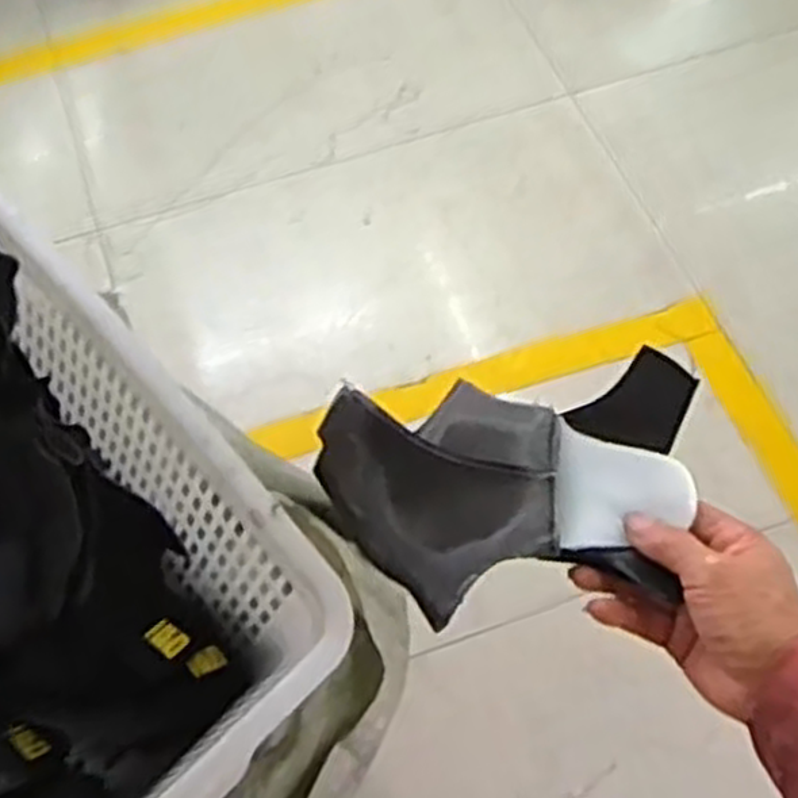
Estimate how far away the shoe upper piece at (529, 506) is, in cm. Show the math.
Edges: (320, 483), (696, 485)
True size ≈ 21.5 cm
Apparent size = sqrt((696 - 320)^2 + (485 - 483)^2) = 376 px
Focal length ≈ 1020 px
Depth = focal length * true size / apparent size = 1020 * 21.5 / 376 = 58.3 cm
